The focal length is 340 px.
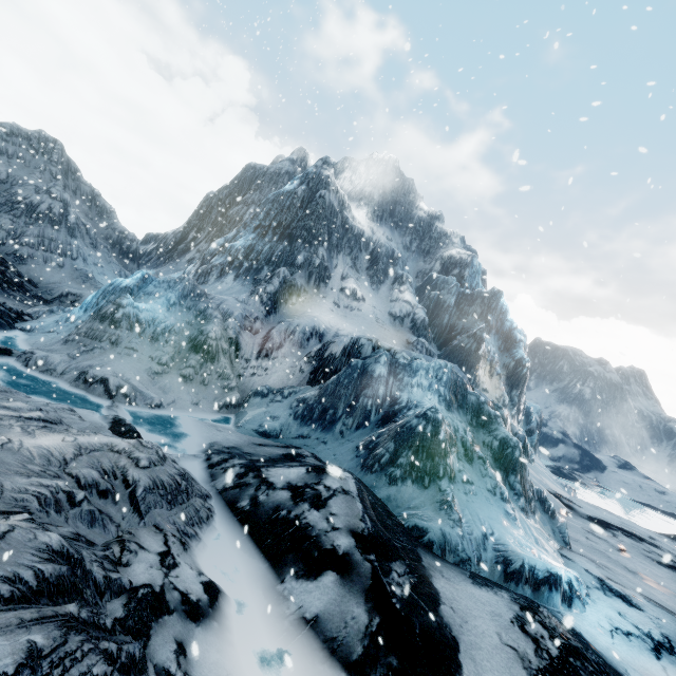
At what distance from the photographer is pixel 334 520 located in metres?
6.81

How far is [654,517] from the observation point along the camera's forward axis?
33844 millimetres

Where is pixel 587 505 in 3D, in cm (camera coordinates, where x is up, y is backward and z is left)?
(-1098, -2217, -1639)

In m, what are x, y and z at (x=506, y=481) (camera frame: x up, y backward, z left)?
(-5.41, -12.77, -6.37)

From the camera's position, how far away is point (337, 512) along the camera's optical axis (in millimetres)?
7012

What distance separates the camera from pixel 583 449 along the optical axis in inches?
2007

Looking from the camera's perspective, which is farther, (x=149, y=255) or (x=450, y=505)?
(x=149, y=255)

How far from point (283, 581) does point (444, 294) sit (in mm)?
28783

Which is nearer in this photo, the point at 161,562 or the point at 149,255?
the point at 161,562

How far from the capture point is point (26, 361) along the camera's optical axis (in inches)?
421

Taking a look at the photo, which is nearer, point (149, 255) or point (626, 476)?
point (149, 255)

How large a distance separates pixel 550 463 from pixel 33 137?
6897cm

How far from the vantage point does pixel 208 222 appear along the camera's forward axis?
3734 centimetres

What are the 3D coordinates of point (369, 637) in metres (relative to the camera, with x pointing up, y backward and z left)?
(-4.32, -4.88, -0.45)

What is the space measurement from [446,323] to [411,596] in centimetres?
2648

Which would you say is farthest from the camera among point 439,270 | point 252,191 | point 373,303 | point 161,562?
point 252,191

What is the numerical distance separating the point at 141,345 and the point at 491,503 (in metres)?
13.9

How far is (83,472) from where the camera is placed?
5512mm

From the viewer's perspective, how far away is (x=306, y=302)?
2383 cm

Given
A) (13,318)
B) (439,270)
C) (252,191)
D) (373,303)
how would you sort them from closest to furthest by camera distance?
(13,318) < (373,303) < (439,270) < (252,191)

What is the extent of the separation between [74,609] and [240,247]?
24.8 meters

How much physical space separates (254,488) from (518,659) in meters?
5.54

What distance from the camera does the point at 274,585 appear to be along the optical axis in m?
5.63
